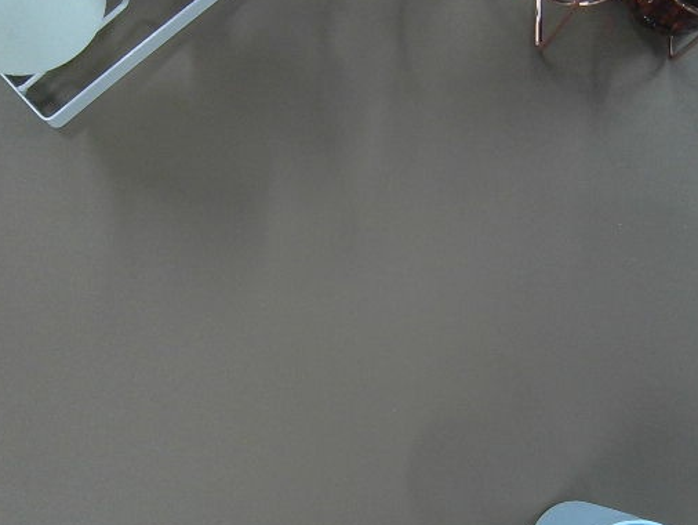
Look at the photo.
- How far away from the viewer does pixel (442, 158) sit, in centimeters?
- Estimated at 40.4 cm.
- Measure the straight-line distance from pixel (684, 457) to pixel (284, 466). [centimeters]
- The distance is about 24.9 cm.
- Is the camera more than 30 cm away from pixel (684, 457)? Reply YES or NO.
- YES
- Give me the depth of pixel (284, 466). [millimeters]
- It's 377 mm away.
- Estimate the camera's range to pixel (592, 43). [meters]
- I'd estimate 0.418 m.
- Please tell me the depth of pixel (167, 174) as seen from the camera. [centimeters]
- Around 39.6 cm.
